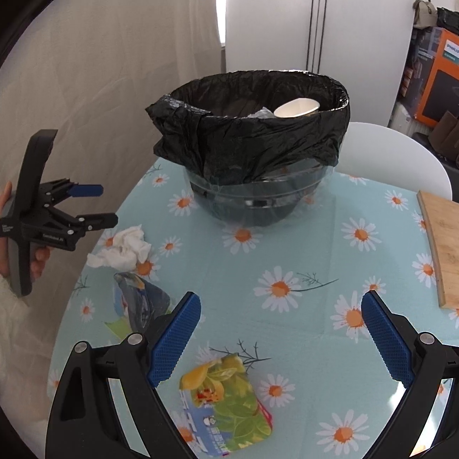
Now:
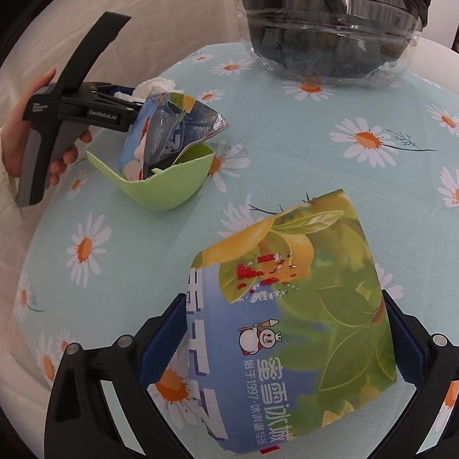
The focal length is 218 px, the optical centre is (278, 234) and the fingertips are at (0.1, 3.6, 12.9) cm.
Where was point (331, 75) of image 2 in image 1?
[255, 225]
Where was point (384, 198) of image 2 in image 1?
[285, 336]
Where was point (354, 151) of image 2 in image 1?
[268, 302]
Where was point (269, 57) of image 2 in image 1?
[208, 212]
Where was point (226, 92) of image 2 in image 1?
[182, 243]
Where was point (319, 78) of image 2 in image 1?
[247, 228]
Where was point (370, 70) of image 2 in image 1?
[287, 213]
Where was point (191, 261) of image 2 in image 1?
[179, 384]
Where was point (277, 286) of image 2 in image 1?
[212, 403]
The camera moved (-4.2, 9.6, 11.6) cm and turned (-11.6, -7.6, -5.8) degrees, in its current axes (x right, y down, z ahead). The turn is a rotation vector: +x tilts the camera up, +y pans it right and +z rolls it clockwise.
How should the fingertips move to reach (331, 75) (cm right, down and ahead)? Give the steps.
Match in image 1: (255, 225)
Lens distortion: too large to triangulate
Depth ≈ 18.0 cm
Right of the camera ≈ 5.6 cm
Down from the camera ≈ -16.8 cm
From the fingertips = (right, down, depth) - fingertips = (5.6, -16.8, 18.0) - (0.1, 3.6, 12.9) = (5.5, -20.4, 5.1) cm
If I closed now, would that point be between the fingertips? no
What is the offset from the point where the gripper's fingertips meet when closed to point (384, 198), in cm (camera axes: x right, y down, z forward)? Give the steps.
Match in image 1: (285, 336)
Lens distortion: too large to triangulate
Depth ≈ 13.8 cm
Right of the camera ≈ 7.4 cm
Down from the camera ≈ -2.5 cm
From the fingertips = (right, down, depth) - fingertips = (7.4, -2.5, 13.8) - (0.1, 3.6, 12.9) = (7.3, -6.1, 0.9) cm
If I closed now, would that point be between the fingertips? no
